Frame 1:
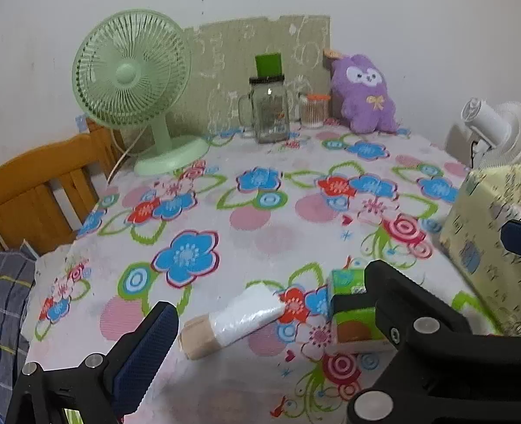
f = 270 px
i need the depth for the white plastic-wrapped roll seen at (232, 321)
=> ~20.3 centimetres
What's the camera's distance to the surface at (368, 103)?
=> ~53.0 centimetres
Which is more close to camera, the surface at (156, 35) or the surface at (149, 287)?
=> The surface at (149, 287)
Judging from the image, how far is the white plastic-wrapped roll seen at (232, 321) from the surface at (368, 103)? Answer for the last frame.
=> ~53.5 centimetres
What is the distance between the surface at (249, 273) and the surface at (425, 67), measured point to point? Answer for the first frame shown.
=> ~78.6 centimetres
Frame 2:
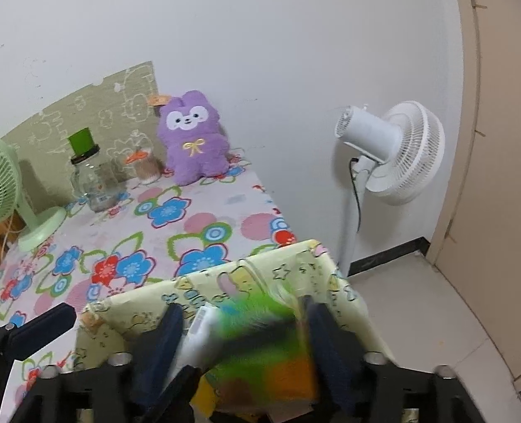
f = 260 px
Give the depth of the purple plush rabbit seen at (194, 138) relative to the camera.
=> ~50.7 centimetres
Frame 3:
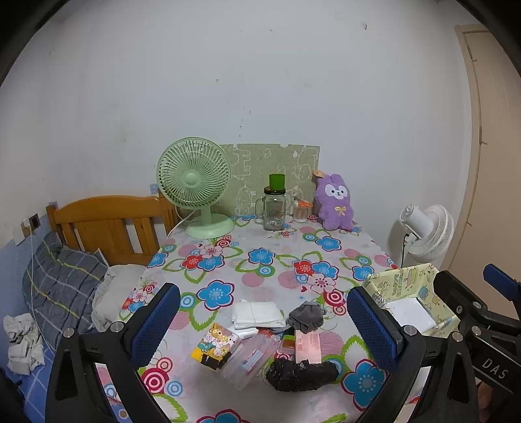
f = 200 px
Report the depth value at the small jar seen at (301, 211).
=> ~74.0 centimetres
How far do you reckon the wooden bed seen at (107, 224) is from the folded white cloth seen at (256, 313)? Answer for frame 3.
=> ~87.2 centimetres
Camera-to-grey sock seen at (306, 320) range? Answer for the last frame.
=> ~28.7 centimetres
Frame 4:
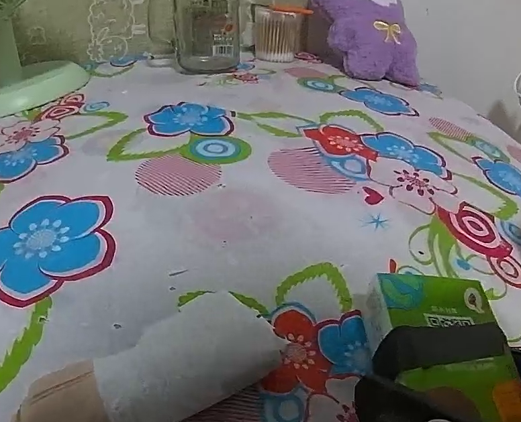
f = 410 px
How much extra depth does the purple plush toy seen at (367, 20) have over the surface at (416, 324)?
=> ~36.8 centimetres
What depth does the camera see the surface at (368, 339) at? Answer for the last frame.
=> ~16.1 centimetres
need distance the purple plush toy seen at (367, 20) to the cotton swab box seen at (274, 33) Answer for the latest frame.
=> ~12.7 centimetres
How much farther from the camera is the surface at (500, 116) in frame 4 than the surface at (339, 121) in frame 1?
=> 18.6 centimetres
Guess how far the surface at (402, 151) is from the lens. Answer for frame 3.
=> ~71.8 centimetres
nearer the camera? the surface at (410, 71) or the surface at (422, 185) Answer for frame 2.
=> The surface at (422, 185)
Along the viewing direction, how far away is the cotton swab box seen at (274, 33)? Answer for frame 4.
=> ~54.0 centimetres
